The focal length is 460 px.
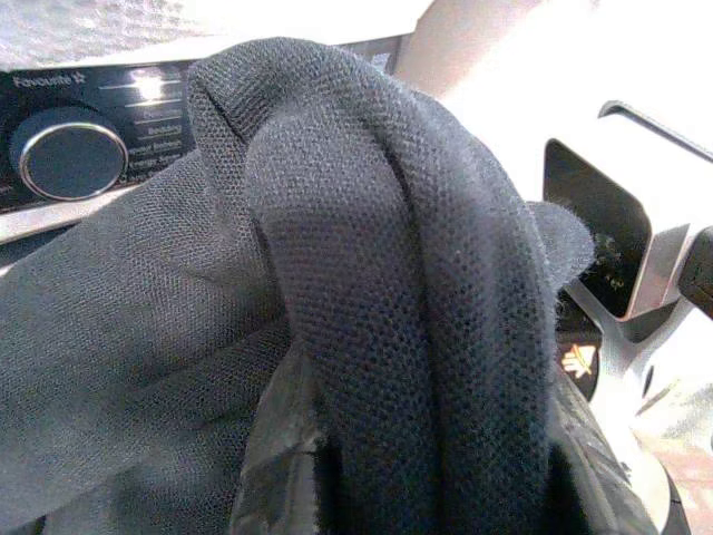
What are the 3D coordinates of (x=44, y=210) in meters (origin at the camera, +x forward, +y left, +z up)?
(0.265, 0.186, 0.033)

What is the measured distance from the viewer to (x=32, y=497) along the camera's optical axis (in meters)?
0.11

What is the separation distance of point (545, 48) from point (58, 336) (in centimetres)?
36.1

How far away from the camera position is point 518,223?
59 mm

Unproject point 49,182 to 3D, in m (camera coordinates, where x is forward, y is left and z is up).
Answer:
(0.239, 0.165, 0.044)

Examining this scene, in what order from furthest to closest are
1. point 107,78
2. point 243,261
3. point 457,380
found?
point 107,78 > point 243,261 > point 457,380

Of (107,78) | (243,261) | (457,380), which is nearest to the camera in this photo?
(457,380)

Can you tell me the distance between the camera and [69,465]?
107 millimetres

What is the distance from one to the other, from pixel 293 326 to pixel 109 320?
5.8 cm

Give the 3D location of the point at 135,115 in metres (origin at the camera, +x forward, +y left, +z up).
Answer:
(0.255, 0.127, 0.085)

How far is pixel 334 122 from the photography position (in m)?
0.06

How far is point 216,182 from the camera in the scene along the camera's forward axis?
84mm

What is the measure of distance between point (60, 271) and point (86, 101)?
0.569 ft

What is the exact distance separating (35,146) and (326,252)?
23.1 cm

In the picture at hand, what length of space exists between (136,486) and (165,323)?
0.148ft

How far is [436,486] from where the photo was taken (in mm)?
58

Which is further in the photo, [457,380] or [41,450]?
[41,450]

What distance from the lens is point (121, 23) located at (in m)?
0.20

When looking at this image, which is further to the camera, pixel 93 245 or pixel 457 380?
pixel 93 245

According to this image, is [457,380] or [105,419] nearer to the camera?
[457,380]

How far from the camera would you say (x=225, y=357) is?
10.2cm

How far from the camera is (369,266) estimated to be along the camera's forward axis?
0.06 meters

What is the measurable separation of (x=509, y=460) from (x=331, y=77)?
0.06 metres
